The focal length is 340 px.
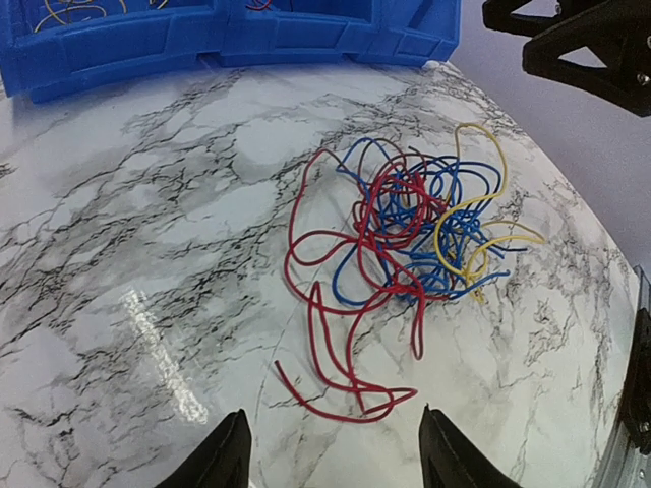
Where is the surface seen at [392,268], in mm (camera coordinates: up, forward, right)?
(-10, 195, 34)

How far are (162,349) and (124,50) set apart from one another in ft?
0.596

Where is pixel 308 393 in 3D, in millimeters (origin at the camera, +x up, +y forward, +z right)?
(-63, 142, -10)

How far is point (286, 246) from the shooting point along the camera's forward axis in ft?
0.583

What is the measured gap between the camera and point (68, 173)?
150 mm

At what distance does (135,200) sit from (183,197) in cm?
2.6

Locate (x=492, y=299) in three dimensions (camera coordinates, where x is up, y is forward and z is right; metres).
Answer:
(-0.033, 0.214, 0.109)

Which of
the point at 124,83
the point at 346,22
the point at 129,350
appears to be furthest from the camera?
the point at 346,22

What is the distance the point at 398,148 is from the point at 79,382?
10.20 inches

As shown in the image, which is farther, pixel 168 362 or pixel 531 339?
pixel 531 339

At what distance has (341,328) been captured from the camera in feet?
0.539

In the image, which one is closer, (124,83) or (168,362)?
(168,362)

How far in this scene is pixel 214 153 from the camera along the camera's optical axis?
19.4 centimetres

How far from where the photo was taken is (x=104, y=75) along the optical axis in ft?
0.566

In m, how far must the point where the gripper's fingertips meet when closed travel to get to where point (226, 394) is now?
0.058

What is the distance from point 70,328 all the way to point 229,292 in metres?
0.076

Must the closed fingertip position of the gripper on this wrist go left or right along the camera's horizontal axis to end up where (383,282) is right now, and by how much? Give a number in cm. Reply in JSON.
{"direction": "right", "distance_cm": 2.8}

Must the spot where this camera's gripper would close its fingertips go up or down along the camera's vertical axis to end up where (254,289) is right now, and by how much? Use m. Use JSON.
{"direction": "up", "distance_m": 0.035}

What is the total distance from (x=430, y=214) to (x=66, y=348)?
0.213 metres

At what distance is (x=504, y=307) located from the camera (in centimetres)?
21.5

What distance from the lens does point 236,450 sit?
79 mm

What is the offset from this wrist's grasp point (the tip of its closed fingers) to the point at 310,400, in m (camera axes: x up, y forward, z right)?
(-0.012, 0.047, -0.010)

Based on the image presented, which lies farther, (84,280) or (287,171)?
(287,171)

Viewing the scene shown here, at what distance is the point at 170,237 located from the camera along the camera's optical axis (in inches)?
6.14

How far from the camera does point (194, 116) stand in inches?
8.08

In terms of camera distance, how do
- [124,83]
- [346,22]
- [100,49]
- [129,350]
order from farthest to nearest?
[346,22]
[124,83]
[100,49]
[129,350]

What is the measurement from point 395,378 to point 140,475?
0.123 m
